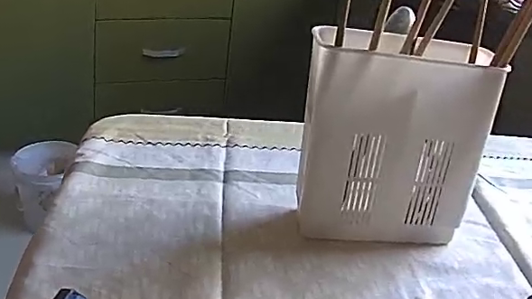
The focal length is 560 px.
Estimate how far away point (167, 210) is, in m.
0.454
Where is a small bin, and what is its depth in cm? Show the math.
Location: (397, 132)
Endpoints: (303, 130), (483, 148)
Apparent span = sqrt((483 - 303)**2 + (148 - 130)**2) = 181 px
Real span ~ 13.9 cm
Distance from the camera = focal length * real span / apparent span = 560 * 13.9 / 181 = 43.0 cm
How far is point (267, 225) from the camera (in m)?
0.455
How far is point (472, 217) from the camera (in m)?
0.506
